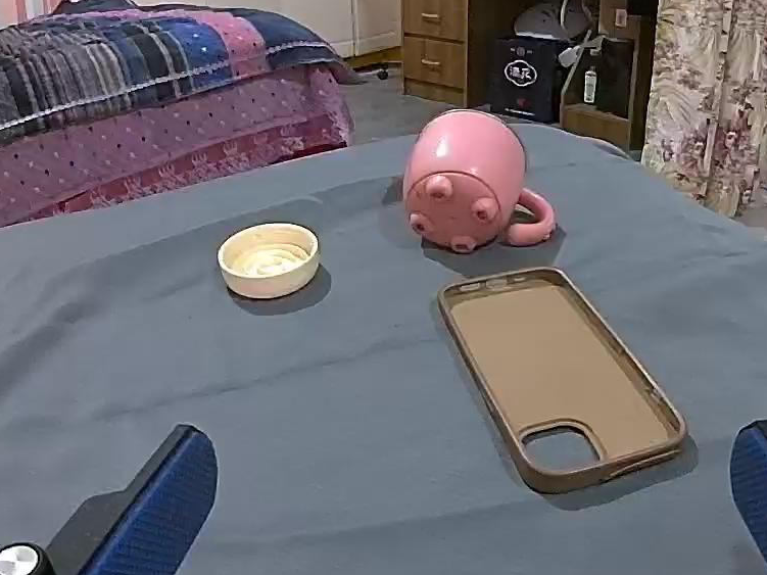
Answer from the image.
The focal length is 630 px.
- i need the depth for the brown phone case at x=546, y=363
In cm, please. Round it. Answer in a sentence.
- Measured from the camera, the brown phone case at x=546, y=363 is 30 centimetres away.
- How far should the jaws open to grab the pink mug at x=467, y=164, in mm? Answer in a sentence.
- A grasp on the pink mug at x=467, y=164 requires a jaw opening of about 78 millimetres.
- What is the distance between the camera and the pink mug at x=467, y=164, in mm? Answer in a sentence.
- In camera coordinates, the pink mug at x=467, y=164 has a depth of 379 millimetres.
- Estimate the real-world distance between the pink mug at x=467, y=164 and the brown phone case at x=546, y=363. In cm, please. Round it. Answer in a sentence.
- A straight line from the pink mug at x=467, y=164 to the brown phone case at x=546, y=363 would be 14 centimetres long.
